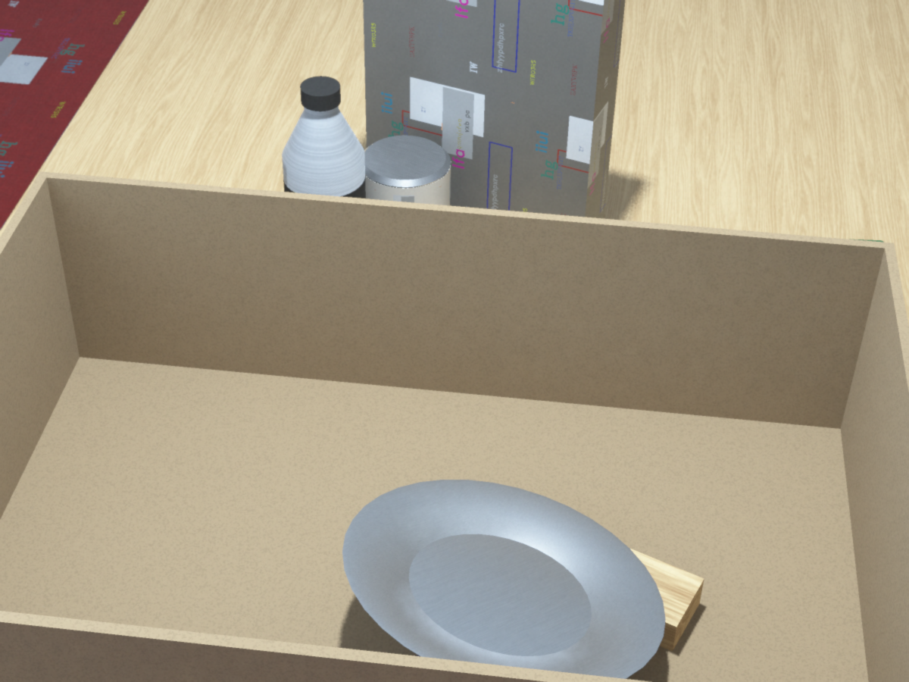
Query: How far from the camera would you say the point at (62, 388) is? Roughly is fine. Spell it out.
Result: One hundred fifteen centimetres
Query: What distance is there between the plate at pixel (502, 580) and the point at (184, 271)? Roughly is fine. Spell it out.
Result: Thirty-four centimetres
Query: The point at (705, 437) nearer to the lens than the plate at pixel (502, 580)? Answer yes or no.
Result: No
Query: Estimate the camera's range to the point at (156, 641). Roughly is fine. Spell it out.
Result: Seventy-six centimetres
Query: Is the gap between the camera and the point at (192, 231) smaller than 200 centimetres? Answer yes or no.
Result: Yes
